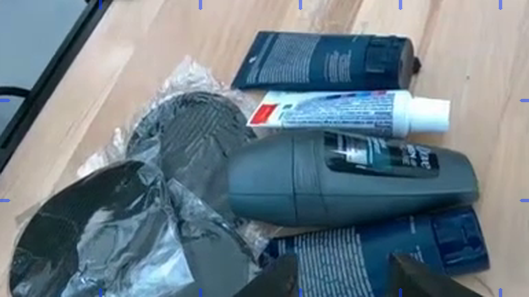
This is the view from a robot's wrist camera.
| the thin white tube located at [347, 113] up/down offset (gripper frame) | 0.6 inches up |
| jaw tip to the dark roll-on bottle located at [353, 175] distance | 3.3 inches |
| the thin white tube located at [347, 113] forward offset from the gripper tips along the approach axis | 5.0 inches |
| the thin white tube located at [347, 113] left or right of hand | right |
